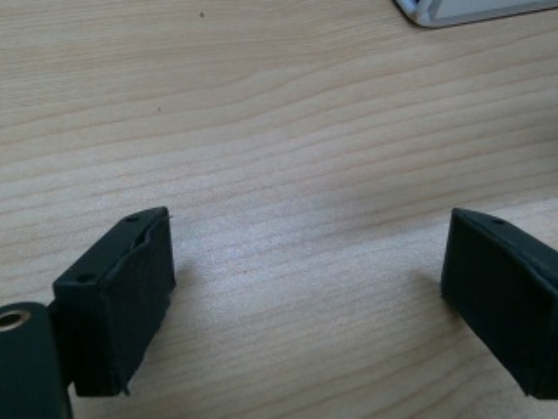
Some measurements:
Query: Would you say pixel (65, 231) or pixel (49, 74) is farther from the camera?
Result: Pixel (49, 74) is further.
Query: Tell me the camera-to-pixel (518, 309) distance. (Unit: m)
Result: About 0.07 metres from the camera.
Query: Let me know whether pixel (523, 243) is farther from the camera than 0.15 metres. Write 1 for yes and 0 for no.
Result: 0
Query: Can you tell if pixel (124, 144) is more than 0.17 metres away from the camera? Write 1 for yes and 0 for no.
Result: 0
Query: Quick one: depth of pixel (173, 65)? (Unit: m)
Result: Approximately 0.15 metres.
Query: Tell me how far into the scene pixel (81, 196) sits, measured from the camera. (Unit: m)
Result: Depth: 0.12 metres.
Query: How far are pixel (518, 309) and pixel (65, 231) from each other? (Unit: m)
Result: Roughly 0.12 metres.
